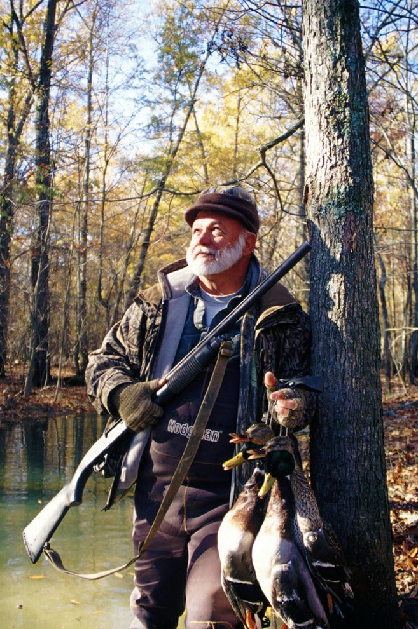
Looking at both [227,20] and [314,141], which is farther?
[227,20]

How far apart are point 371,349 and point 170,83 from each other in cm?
2191

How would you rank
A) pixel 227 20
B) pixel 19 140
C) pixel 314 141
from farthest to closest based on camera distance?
pixel 19 140 > pixel 227 20 > pixel 314 141

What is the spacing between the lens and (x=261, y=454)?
9.36 feet

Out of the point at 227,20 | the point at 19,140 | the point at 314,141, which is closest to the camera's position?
the point at 314,141

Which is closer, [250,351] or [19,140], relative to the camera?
[250,351]

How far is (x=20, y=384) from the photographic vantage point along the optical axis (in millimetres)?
19105

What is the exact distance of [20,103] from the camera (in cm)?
2096

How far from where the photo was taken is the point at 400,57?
22.9 feet

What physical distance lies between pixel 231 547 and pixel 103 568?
7.77 ft

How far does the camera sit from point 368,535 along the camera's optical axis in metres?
3.31

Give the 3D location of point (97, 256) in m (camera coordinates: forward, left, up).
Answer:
(22.47, 4.18, 2.18)

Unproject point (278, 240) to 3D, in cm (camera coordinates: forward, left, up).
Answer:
(2205, -253, 270)

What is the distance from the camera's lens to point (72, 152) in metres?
17.4

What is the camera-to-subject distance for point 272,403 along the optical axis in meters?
3.11

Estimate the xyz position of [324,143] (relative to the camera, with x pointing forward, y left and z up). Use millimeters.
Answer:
(3601, -686, 1016)

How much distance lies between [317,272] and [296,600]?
6.00 ft

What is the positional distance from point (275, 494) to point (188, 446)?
0.63 m

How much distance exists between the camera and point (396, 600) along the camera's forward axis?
3.35m

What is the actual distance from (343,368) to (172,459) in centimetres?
114

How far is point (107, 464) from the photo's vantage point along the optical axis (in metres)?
3.75

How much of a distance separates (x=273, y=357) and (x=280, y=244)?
76.9 ft

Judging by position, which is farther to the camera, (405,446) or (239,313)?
(405,446)
